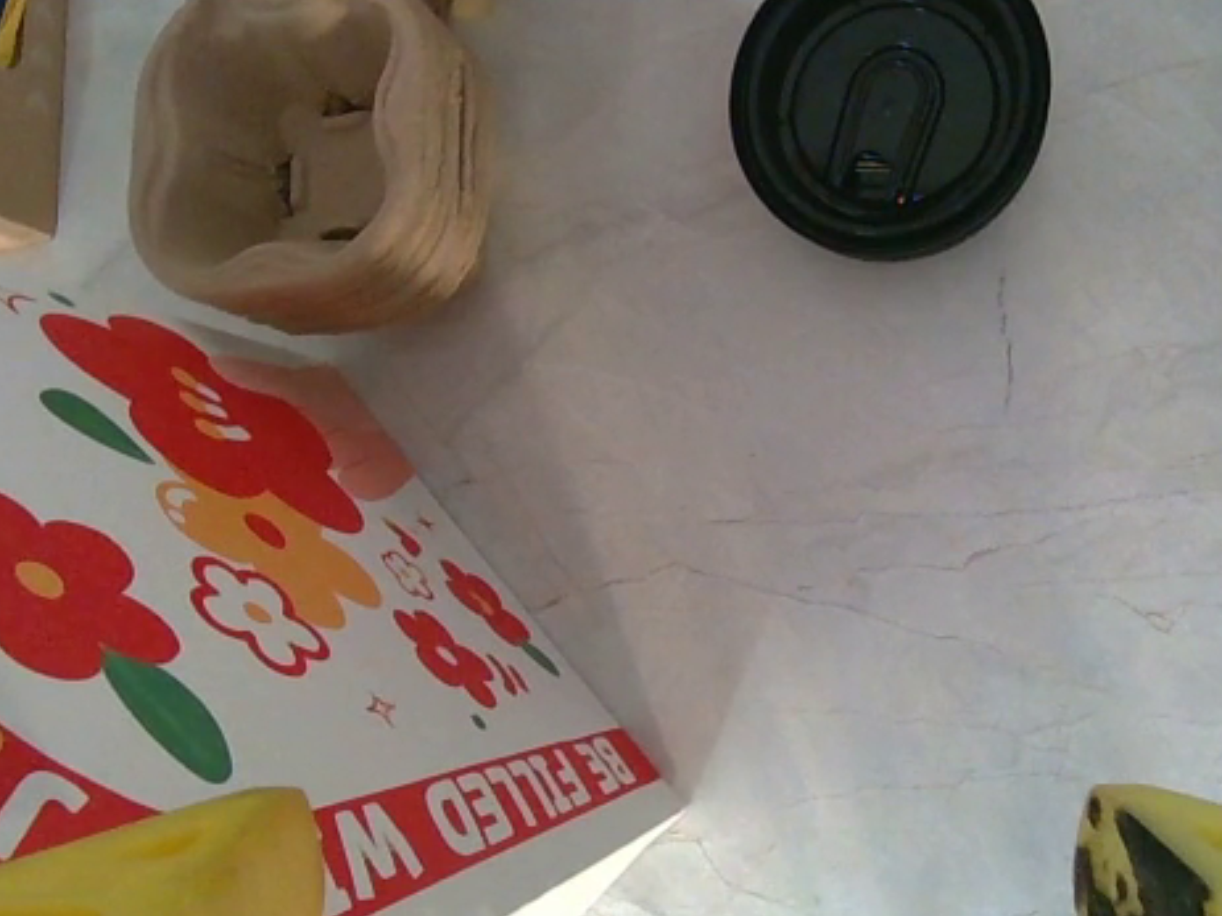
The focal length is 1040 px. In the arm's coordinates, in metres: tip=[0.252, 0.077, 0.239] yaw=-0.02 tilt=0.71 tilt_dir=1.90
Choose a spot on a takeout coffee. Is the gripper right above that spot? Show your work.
Takeout coffee: pixel (890, 91)
Going straight down, the gripper lands at: (915, 712)
Offset right in the picture ≈ 0.006 m (measured in the arm's xy plane; from this camera angle, the point appears left of the landing spot)
Offset up in the picture ≈ 0.182 m
Picture right, in the arm's axes = (cos(yaw), sin(yaw)) = (cos(-0.02), sin(-0.02)) = (1.000, -0.020)
Picture up, in the arm's axes = (-sin(yaw), cos(yaw)) = (0.020, 1.000)
Move = offset right × picture right + offset up × picture up = 0.006 × (1.000, -0.020) + 0.182 × (0.020, 1.000) = (0.010, 0.182) m
Target = tip + move = (0.252, 0.077) + (0.010, 0.182) = (0.262, 0.259) m
Distance to move = √(0.010² + 0.182²) = 0.182 m
Lined up (within 0.02 m)? 0.182 ≥ 0.02, so no
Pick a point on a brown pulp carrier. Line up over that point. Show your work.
Brown pulp carrier: pixel (310, 104)
Going straight down, the gripper lands at: (915, 712)
Offset right in the picture ≈ -0.186 m
Offset up in the picture ≈ 0.203 m
Picture right, in the arm's axes = (cos(yaw), sin(yaw)) = (cos(-0.02), sin(-0.02)) = (1.000, -0.020)
Picture up, in the arm's axes = (-sin(yaw), cos(yaw)) = (0.020, 1.000)
Move = offset right × picture right + offset up × picture up = -0.186 × (1.000, -0.020) + 0.203 × (0.020, 1.000) = (-0.182, 0.207) m
Target = tip + move = (0.252, 0.077) + (-0.182, 0.207) = (0.070, 0.284) m
Distance to move = √((-0.182)² + 0.207²) = 0.276 m
Already lined up (within 0.02 m)? 0.276 ≥ 0.02, so no
